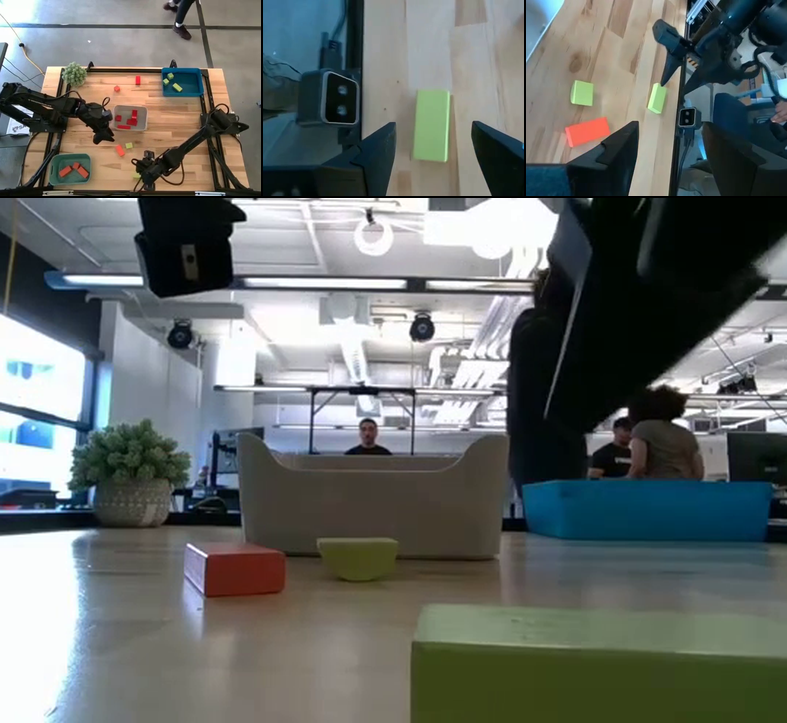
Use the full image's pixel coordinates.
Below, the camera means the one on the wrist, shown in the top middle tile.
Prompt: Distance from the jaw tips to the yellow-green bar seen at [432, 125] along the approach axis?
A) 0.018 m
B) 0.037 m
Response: B) 0.037 m

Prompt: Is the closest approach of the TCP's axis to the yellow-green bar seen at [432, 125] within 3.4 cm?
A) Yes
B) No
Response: A) Yes

